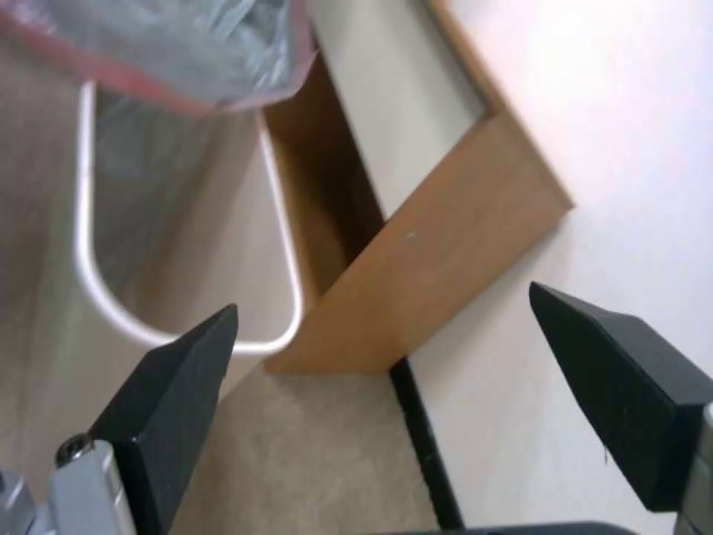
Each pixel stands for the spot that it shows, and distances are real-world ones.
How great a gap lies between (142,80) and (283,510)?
43.9 centimetres

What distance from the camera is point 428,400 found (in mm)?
743

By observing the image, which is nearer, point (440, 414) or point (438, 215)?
point (438, 215)

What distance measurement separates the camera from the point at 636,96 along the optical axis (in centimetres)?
55.6

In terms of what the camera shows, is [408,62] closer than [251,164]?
No

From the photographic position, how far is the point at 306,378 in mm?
635

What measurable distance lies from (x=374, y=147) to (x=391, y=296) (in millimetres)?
176

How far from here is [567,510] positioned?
559mm

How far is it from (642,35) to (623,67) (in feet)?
0.131

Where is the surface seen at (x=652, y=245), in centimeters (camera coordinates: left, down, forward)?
(-44.0, -2.6, 52.3)

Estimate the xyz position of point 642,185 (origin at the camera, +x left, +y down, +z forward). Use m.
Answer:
(-0.437, -0.096, 0.538)

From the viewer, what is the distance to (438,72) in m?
0.407

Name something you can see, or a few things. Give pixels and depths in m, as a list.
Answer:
- table (445, 245): 0.507 m
- bag (186, 44): 0.266 m

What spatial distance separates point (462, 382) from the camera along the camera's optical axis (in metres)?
0.698

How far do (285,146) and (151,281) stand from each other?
0.394 m

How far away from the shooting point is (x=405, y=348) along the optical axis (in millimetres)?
746

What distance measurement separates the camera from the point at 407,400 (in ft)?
2.538

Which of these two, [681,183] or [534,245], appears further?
[534,245]
